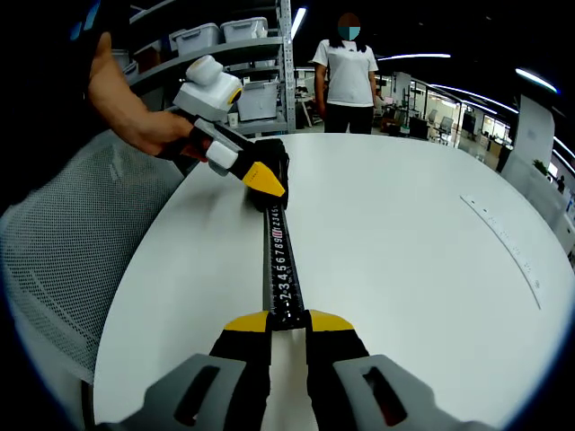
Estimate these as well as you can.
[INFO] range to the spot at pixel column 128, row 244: 0.219 m
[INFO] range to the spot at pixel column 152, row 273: 0.175 m
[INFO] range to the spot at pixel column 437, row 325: 0.116 m
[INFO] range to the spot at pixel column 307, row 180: 0.329 m
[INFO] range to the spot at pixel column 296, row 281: 0.139 m
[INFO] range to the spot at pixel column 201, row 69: 0.144 m
